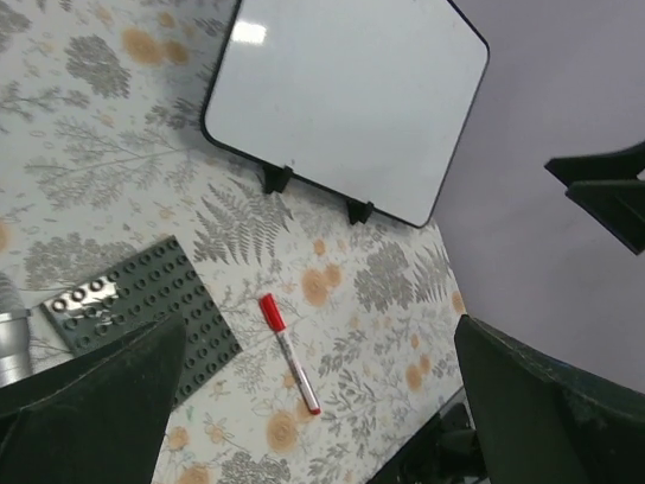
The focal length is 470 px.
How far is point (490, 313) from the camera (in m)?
0.88
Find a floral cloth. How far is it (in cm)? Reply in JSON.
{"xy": [95, 164], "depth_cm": 39.6}
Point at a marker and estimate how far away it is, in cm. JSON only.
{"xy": [269, 309], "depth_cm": 49.1}
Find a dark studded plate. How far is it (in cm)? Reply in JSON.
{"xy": [153, 285], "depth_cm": 40.0}
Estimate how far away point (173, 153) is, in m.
0.46
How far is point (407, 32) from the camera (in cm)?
58.1
